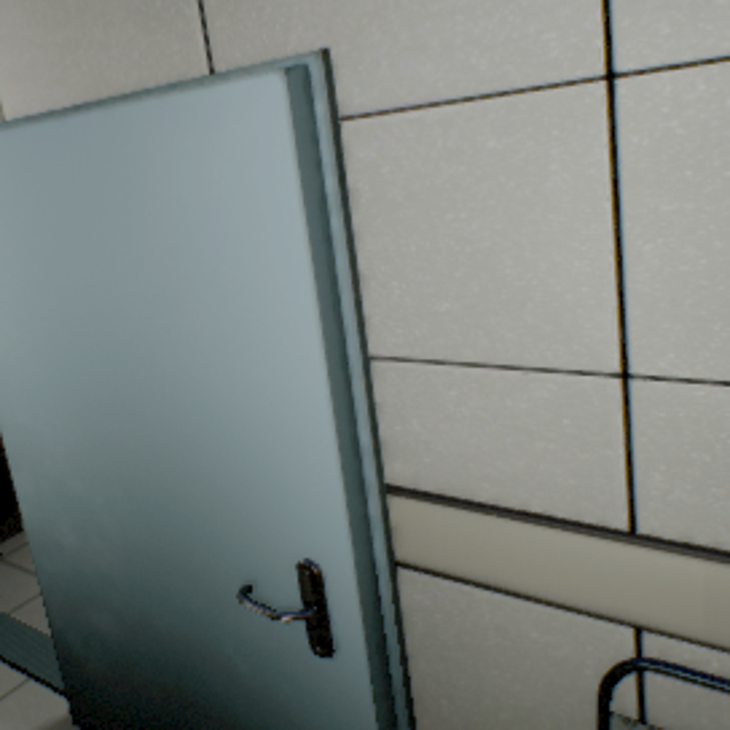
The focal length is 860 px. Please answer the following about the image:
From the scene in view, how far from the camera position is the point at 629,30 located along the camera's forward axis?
137 cm

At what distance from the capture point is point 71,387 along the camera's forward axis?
2206 mm

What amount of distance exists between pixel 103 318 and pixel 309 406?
66cm

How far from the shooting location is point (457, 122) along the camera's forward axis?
5.10 feet

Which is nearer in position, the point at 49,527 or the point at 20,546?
the point at 49,527

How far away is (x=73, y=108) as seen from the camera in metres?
1.92

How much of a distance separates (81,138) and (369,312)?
2.47ft

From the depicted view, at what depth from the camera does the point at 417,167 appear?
162 cm

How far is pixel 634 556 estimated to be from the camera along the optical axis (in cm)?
159

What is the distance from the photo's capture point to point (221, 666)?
2155mm

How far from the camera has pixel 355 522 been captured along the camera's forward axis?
170 centimetres

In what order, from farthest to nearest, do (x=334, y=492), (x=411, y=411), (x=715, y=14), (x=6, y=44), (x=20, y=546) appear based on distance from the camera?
1. (x=20, y=546)
2. (x=6, y=44)
3. (x=411, y=411)
4. (x=334, y=492)
5. (x=715, y=14)

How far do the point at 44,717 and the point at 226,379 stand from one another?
1962mm

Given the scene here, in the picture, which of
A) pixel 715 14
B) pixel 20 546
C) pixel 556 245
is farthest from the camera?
pixel 20 546

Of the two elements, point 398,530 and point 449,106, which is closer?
point 449,106

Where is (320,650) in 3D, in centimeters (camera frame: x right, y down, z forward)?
(-11, 60, 184)

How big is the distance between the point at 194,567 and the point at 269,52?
1216 millimetres

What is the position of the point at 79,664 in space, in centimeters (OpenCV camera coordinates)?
(-95, 99, 273)

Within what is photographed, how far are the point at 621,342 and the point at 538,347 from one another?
0.47ft

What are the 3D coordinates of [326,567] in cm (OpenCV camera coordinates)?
(-9, 41, 177)

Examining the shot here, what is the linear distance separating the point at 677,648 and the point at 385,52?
1190 millimetres

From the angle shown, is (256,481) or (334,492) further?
(256,481)

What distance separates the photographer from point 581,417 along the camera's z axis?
162 cm
